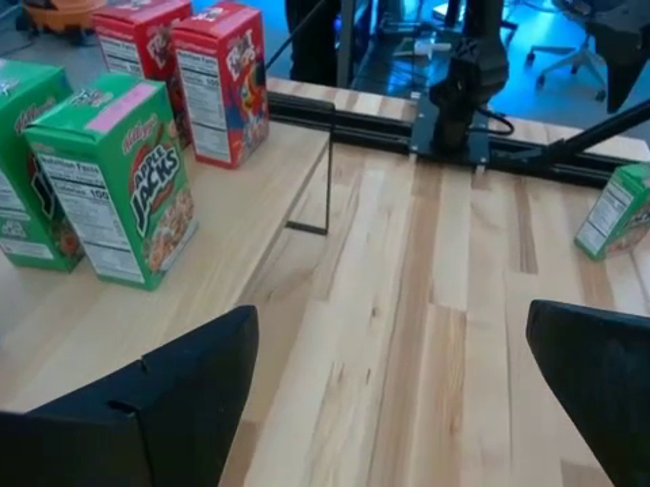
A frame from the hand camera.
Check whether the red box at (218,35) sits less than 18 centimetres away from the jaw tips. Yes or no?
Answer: No.
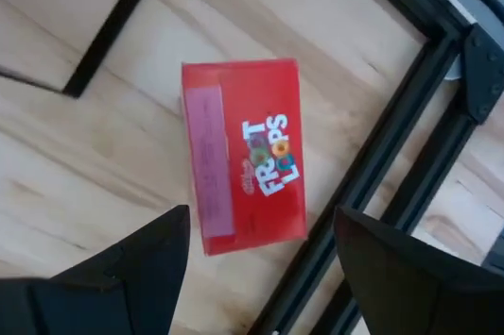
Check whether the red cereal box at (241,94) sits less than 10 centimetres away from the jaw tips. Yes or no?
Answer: Yes.
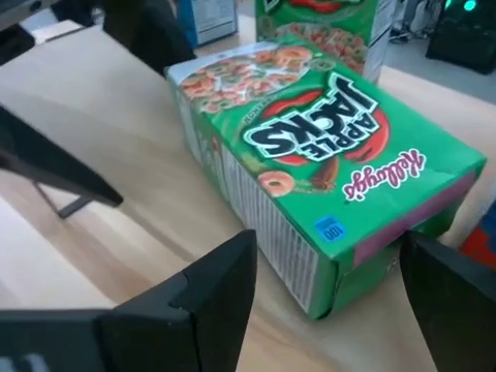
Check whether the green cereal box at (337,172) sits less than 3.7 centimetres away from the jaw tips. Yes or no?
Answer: Yes.
